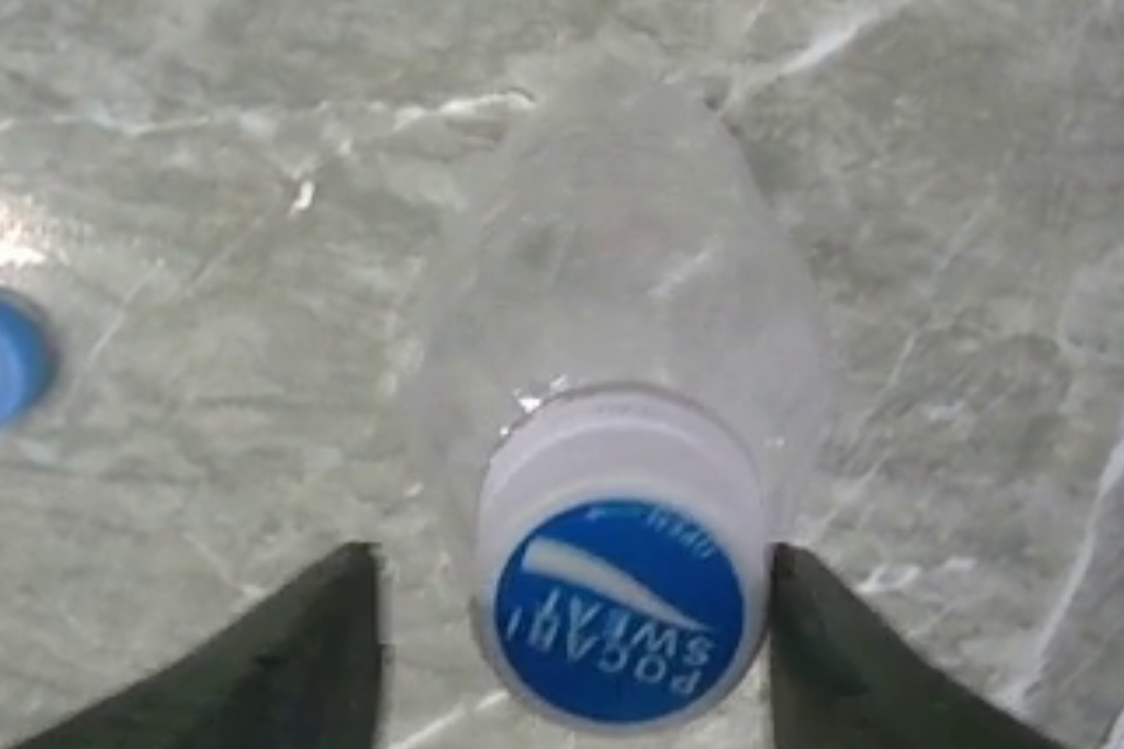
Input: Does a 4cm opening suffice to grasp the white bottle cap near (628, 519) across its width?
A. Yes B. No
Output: A
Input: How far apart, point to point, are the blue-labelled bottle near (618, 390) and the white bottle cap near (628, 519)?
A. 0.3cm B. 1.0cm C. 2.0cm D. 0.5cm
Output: C
